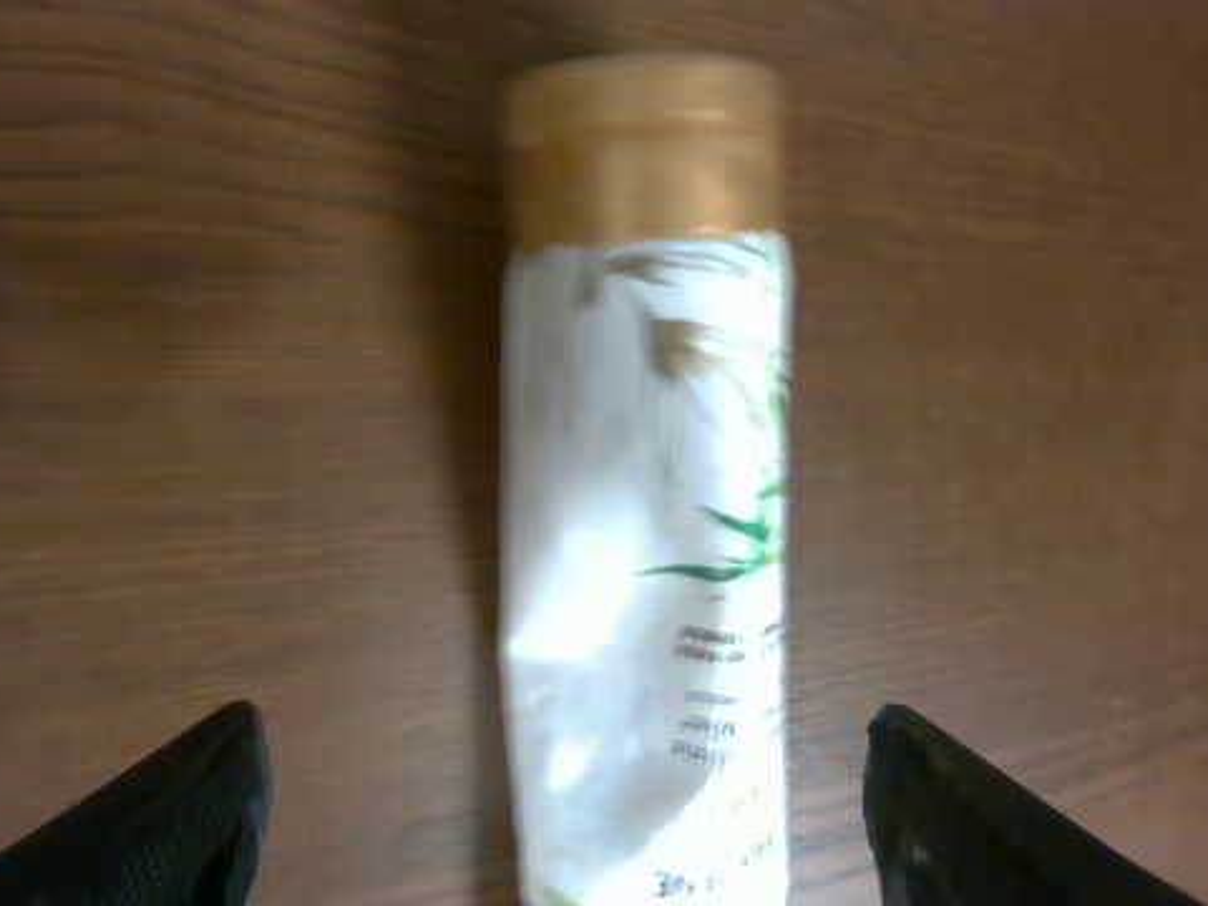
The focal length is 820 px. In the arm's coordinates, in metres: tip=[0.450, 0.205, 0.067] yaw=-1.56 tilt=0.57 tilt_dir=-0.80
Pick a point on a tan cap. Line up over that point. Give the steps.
Tan cap: at (645, 157)
Spot straight below the gripper: (397, 608)
Offset right in the image ≈ 0.032 m
Offset up in the image ≈ 0.082 m
Image right, in the arm's axes = (cos(yaw), sin(yaw)) = (cos(-1.56), sin(-1.56)) = (0.011, -1.000)
Image up, in the arm's axes = (-sin(yaw), cos(yaw)) = (1.000, 0.011)
Move = offset right * image right + offset up * image up = 0.032 * (0.011, -1.000) + 0.082 * (1.000, 0.011) = (0.082, -0.031) m
Target = tip + move = (0.450, 0.205) + (0.082, -0.031) = (0.532, 0.174) m
Length of the move = sqrt(0.082^2 + (-0.031)^2) = 0.088 m
Lined up already (within 0.02 m)? 0.088 >= 0.02, so no
